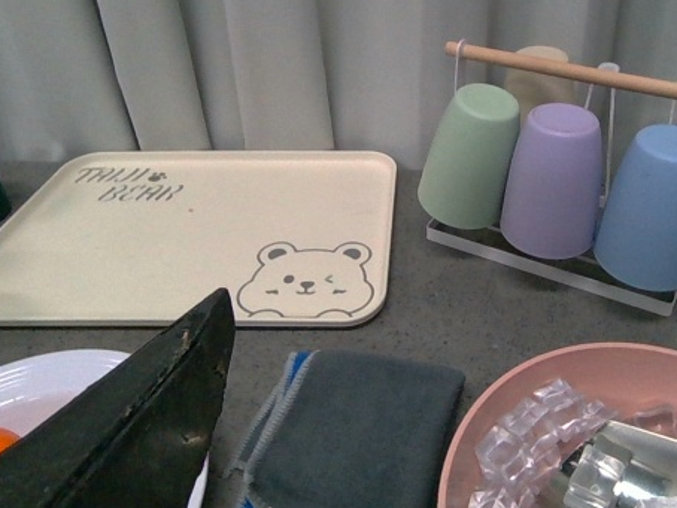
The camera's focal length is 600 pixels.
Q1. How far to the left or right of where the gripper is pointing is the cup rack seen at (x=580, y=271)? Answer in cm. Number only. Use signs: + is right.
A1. 13

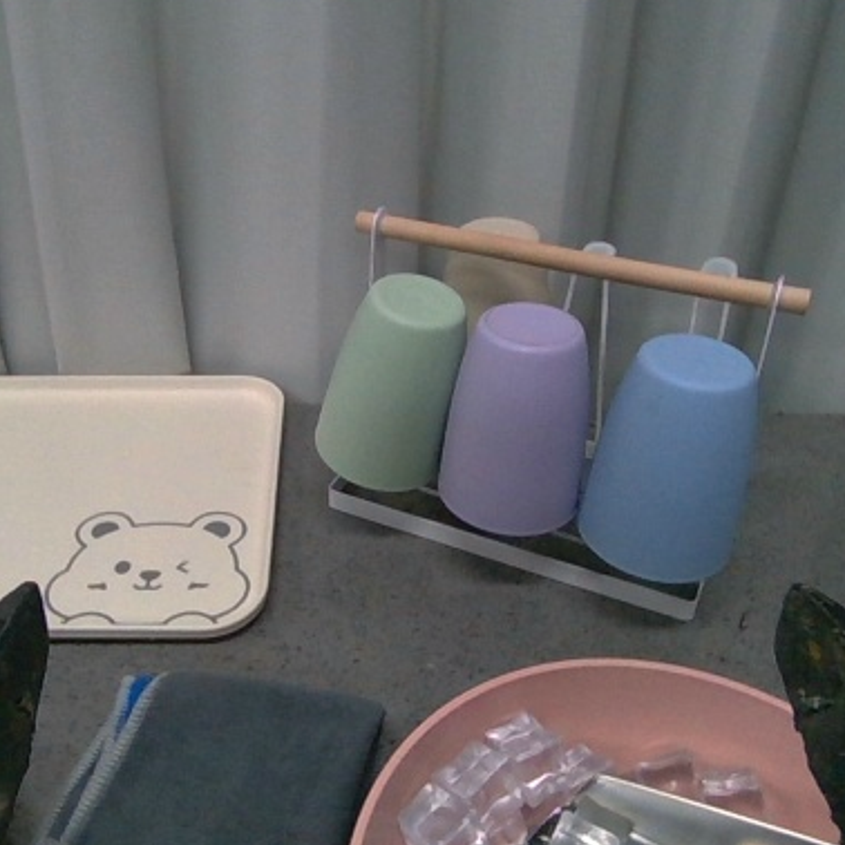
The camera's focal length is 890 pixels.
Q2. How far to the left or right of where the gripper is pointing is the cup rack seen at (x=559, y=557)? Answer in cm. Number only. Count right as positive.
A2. 13

